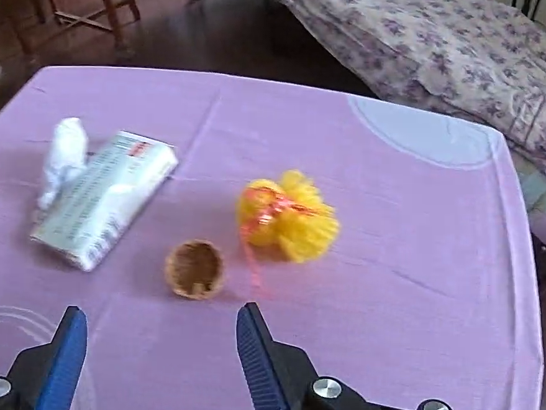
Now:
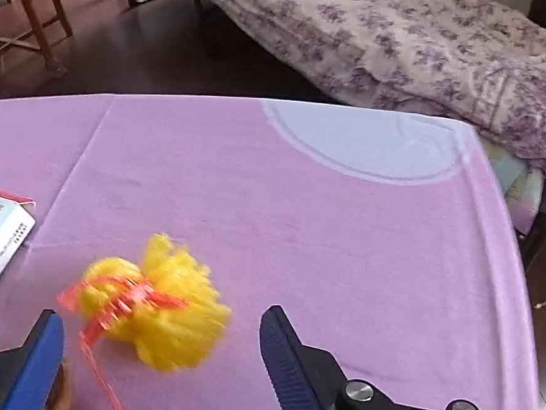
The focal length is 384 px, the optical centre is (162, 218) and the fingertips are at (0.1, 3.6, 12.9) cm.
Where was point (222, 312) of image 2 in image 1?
[337, 224]
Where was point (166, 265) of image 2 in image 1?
[300, 188]
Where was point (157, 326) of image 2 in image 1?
[297, 226]
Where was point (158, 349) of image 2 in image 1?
[296, 243]
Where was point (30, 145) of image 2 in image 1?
[159, 105]
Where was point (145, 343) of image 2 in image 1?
[286, 237]
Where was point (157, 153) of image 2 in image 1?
[270, 123]
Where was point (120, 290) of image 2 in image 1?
[276, 197]
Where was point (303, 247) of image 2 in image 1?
[379, 200]
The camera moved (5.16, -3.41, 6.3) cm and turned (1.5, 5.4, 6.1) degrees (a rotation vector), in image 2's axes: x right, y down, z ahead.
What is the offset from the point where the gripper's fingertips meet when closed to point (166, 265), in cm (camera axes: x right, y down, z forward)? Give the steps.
Match in image 1: (300, 188)
Lens distortion: too large to triangulate
Estimated depth ≈ 13.5 cm
Right of the camera = (x - centre x) · depth / focal length = (166 - 162) · 13.5 / 384 = 0.1 cm
Down from the camera = (y - centre y) · depth / focal length = (265 - 218) · 13.5 / 384 = 1.7 cm
Offset = (right, down, depth) - fingertips = (0.1, 1.7, 13.5) - (0.1, 3.6, 12.9) = (0.0, -1.9, 0.6) cm
Between the fingers? maybe
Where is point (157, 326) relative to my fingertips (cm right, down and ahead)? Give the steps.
Match in image 1: (297, 226)
Lens distortion: small
Without the rotation = (297, 226) rotated by (-1.5, -5.4, -6.1) degrees = (258, 224)
Shift in y = 224 - 326 = -102 px
Pixels from centre = 224 - 218 = 6 px
Depth = (focal length · move down - pixels from centre · move ahead) / shift = (384 · (-3.41) - 6 · 6.3) / (-102) = (-1309.44 - 37.8) / (-102) = -1347.24 / (-102) = 13.2 cm
Right of the camera = (x - centre x) · depth / focal length = (157 - 162) · 13.2 / 384 = -0.2 cm
Down from the camera = (y - centre y) · depth / focal length = (326 - 218) · 13.2 / 384 = 3.7 cm
Offset = (right, down, depth) - fingertips = (-0.2, 3.7, 13.2) - (0.1, 3.6, 12.9) = (-0.3, 0.1, 0.3) cm
Between the fingers? yes
